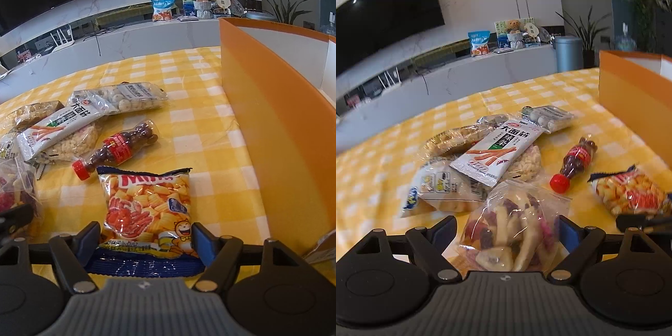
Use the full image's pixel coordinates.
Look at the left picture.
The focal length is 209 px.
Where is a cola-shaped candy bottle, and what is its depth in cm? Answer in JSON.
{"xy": [118, 149], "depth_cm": 20.2}
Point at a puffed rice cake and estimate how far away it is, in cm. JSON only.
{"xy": [77, 143], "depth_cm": 23.0}
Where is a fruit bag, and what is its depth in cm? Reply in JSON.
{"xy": [8, 193], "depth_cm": 14.0}
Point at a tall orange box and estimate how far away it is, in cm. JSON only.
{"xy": [288, 115], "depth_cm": 10.3}
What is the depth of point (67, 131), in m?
0.232
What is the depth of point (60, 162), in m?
0.243
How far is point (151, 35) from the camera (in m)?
1.264
